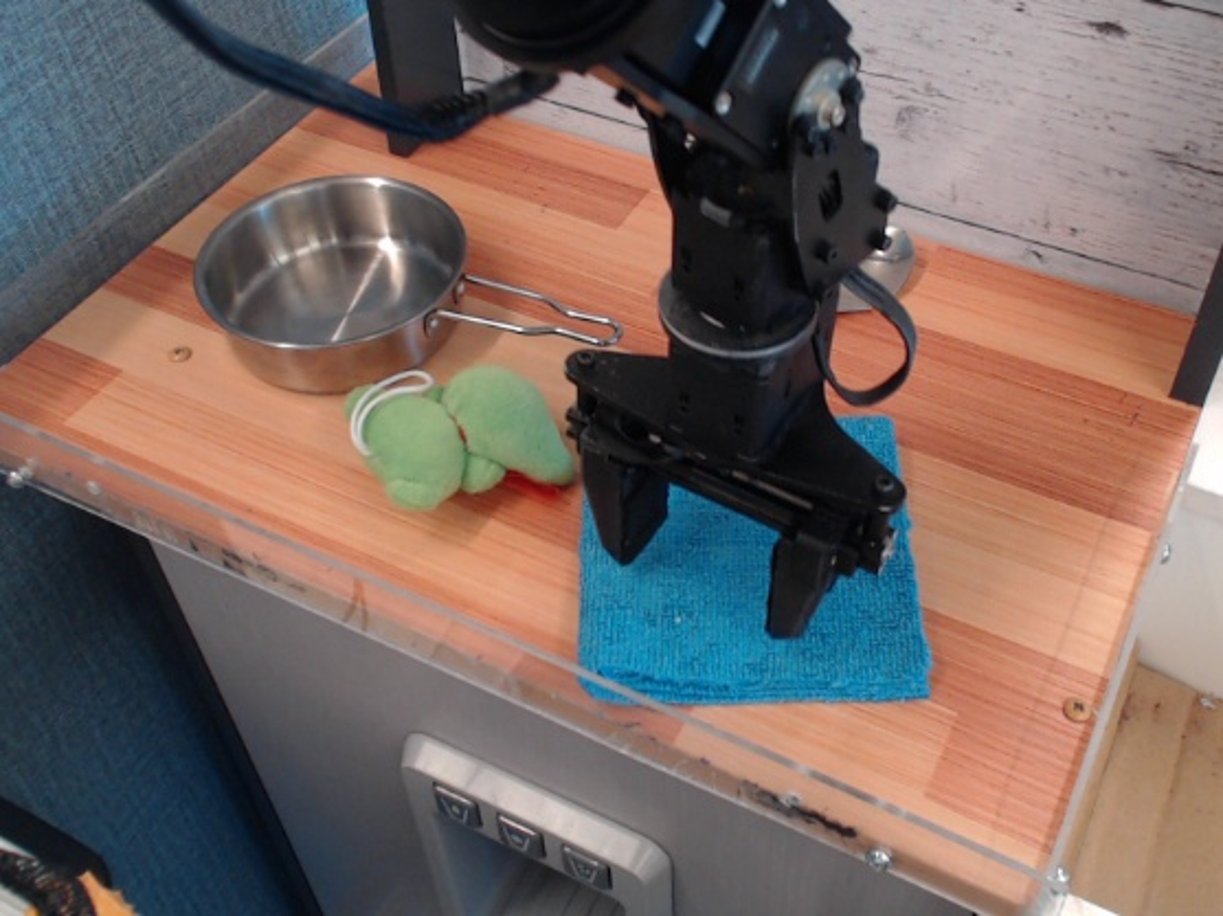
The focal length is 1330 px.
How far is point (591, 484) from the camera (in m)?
0.386
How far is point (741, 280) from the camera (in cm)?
30.8
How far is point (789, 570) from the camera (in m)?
0.363
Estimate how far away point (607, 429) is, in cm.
37.8
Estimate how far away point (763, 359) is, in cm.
31.9
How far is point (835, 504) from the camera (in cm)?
35.7
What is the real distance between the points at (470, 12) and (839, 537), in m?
0.187
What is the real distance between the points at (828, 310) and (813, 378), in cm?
2.2
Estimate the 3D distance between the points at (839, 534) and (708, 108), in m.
0.144
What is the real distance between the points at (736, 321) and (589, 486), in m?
0.092
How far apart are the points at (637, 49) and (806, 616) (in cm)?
19.5
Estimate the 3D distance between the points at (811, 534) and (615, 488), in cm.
6.1
